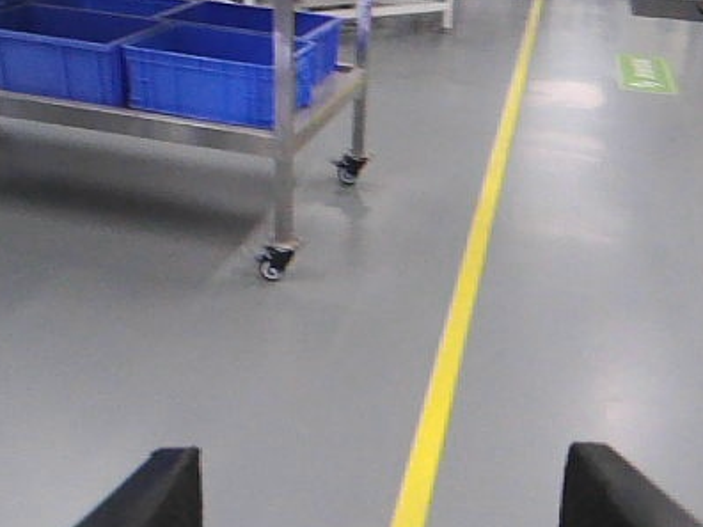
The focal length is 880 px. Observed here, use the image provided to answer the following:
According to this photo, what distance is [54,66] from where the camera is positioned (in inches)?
89.79

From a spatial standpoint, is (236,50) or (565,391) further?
(236,50)

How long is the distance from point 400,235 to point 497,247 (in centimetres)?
29.0

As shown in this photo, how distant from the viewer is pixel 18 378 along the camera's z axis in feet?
6.128

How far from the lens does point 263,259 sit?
229.2 centimetres

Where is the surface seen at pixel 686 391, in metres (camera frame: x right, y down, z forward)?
(0.751, 0.287, 1.947)

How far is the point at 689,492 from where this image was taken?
64.44 inches

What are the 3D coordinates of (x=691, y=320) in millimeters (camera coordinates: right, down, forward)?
(873, 146, 2233)

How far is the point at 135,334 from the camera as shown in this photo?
2.045 m

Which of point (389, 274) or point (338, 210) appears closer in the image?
point (389, 274)

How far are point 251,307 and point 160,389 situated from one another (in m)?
0.385

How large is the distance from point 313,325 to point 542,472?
2.250ft

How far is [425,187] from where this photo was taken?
9.645 ft

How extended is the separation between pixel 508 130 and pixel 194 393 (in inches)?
83.04

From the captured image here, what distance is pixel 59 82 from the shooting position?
229.7 centimetres

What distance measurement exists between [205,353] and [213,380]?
0.352 feet

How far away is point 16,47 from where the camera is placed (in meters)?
2.294

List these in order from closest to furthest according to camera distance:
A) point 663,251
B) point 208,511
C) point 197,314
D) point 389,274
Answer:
point 208,511 → point 197,314 → point 389,274 → point 663,251

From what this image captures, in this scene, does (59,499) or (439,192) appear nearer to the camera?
(59,499)

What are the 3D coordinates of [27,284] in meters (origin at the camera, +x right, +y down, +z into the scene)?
(-0.807, 0.055, 2.233)

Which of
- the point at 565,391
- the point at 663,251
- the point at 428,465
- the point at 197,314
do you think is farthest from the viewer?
the point at 663,251

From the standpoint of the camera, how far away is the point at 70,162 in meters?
2.999

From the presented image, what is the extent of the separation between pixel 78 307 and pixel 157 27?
0.818 metres
